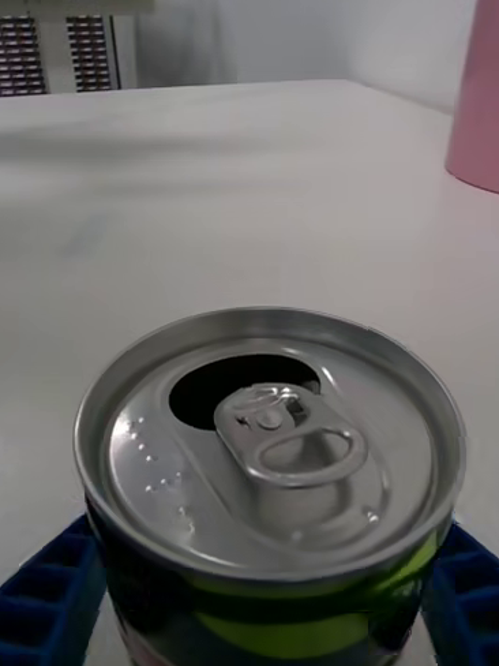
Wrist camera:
depth from camera for the point at column 243, row 94 Answer: about 801 mm
Depth reading at the point at column 214, row 12? Answer: about 1477 mm
Given the point at column 142, row 73 and the point at column 411, row 21, return the one farther from the camera. Answer: the point at column 142, row 73
Give the range difference of the point at column 70, row 313 relative to the point at column 87, row 378. Answer: about 46 mm
What depth would a depth sensor at the camera report for the point at column 131, row 189? Answer: about 450 mm
